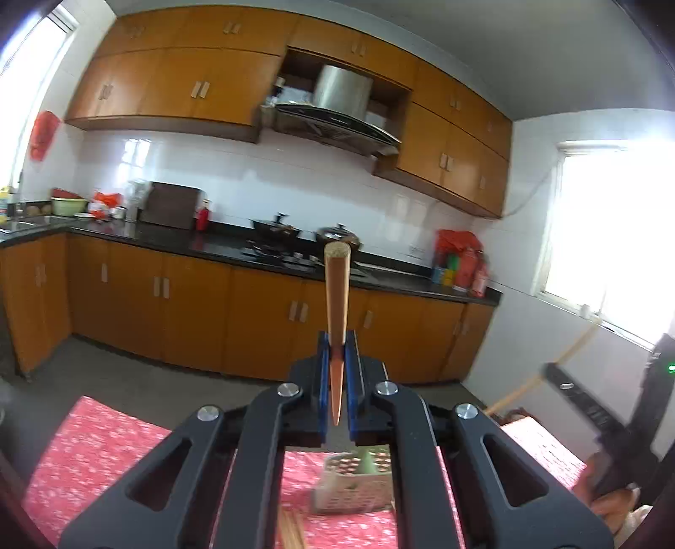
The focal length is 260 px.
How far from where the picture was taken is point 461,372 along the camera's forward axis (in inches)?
74.12

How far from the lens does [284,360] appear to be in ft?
4.68

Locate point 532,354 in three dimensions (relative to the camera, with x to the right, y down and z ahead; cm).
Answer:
(138.9, 56.0, 139.4)

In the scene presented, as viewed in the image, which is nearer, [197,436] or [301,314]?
[197,436]

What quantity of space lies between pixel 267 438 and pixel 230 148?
74.89 inches

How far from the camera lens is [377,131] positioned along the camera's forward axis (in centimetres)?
133.5

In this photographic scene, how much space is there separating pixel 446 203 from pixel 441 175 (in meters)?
0.50

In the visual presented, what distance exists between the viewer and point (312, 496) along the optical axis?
0.974 feet

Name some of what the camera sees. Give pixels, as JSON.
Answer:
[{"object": "wooden chopstick", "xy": [336, 295]}]

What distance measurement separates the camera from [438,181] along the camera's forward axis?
1.62 m

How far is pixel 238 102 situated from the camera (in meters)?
1.17

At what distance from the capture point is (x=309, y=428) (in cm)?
6.5

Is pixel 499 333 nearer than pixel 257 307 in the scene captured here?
No

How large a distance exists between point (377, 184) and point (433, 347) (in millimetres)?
1278

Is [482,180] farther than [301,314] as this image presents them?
Yes

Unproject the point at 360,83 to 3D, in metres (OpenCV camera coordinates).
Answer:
(0.161, -1.263, 1.362)

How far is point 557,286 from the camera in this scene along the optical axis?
4.585ft

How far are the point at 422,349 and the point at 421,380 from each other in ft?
0.99
